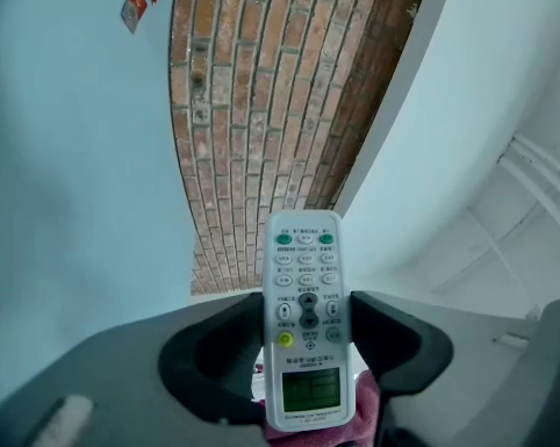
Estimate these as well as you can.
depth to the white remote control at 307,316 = 83 mm
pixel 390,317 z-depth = 54 mm
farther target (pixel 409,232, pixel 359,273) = pixel 359,273
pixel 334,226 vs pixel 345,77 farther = pixel 345,77
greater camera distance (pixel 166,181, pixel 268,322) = pixel 166,181
